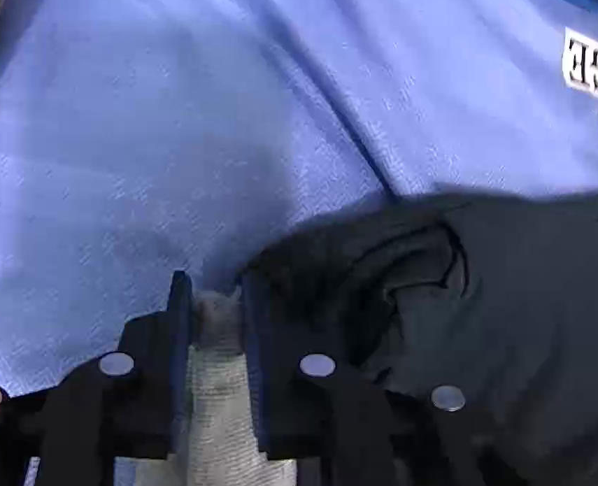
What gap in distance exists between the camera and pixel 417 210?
15.5cm

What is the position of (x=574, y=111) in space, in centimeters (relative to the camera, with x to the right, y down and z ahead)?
(15.9, -6.4, 20.0)

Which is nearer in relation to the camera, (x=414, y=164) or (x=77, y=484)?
(x=77, y=484)

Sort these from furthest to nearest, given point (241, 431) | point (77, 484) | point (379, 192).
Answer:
point (379, 192) → point (241, 431) → point (77, 484)

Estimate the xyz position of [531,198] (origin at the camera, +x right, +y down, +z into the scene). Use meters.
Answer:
(0.109, -0.016, 0.179)

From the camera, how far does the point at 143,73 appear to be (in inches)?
5.32

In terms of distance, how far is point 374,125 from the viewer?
0.519 ft

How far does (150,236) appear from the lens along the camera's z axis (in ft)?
0.419

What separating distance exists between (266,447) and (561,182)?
0.624 feet

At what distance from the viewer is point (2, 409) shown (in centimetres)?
6.1

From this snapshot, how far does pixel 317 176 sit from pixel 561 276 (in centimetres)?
12.8

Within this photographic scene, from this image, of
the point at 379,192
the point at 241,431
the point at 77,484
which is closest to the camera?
the point at 77,484

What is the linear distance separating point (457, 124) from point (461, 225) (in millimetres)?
43

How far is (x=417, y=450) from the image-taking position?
0.073 metres

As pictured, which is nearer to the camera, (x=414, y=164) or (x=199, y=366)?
(x=199, y=366)

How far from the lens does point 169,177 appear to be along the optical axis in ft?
0.434

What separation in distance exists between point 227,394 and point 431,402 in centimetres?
6.2

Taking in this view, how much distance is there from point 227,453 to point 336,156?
0.103 meters

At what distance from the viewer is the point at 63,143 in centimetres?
12.3

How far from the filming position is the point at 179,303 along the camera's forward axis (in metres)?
0.102

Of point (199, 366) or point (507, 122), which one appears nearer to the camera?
point (199, 366)

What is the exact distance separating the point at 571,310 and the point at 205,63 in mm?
195

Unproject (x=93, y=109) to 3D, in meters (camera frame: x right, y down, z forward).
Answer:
(-0.068, -0.044, 0.128)
